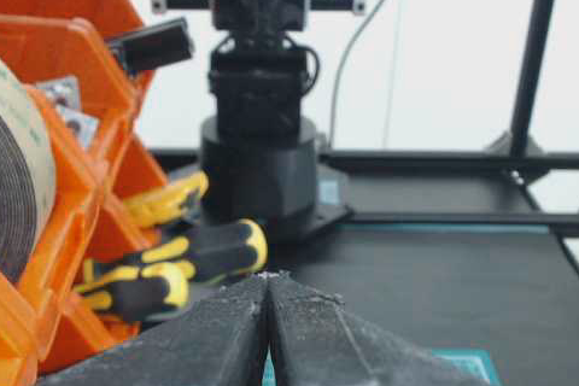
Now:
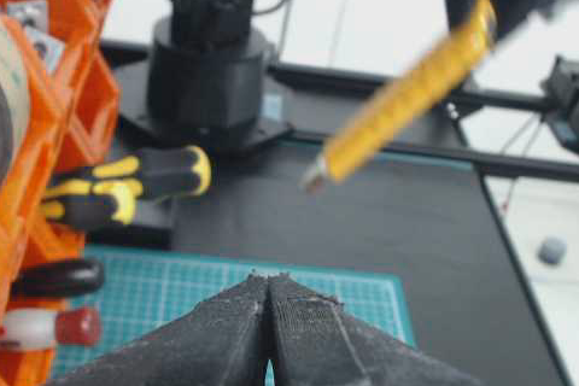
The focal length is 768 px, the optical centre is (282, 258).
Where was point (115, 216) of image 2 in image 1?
[167, 300]
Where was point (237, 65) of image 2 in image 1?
[288, 152]
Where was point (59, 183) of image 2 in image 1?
[107, 272]
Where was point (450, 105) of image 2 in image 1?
[514, 173]
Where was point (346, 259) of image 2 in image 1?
[426, 337]
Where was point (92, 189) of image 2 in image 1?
[140, 274]
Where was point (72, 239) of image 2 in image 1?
[124, 331]
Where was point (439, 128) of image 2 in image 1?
[507, 196]
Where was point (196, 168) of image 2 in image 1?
[250, 242]
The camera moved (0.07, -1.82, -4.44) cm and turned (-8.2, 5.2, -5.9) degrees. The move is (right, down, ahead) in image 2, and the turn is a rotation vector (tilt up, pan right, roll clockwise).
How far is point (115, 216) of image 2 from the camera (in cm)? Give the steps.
Same point in image 1: (167, 300)
Lens distortion: small
Without the rotation = (167, 300) rotated by (8.2, -5.2, 5.9) degrees = (96, 174)
Disparity in y = 174 − 216 = -42 px
Pixels from centre = 174 − 258 = -84 px
Depth = (focal length × move down − pixels from centre × move ahead) / disparity = (768 × (-1.82) − (-84) × (-4.44)) / (-42) = (-1397.76 − 372.96) / (-42) = -1770.72 / (-42) = 42.2 cm
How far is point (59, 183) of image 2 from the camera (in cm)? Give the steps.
Same point in image 1: (107, 272)
Lens distortion: small
Without the rotation = (107, 272) rotated by (8.2, -5.2, 5.9) degrees = (35, 138)
Disparity in y = 138 − 183 = -45 px
Pixels from centre = 138 − 258 = -120 px
Depth = (focal length × move down − pixels from centre × move ahead) / disparity = (768 × (-1.82) − (-120) × (-4.44)) / (-45) = (-1397.76 − 532.8) / (-45) = -1930.56 / (-45) = 42.9 cm
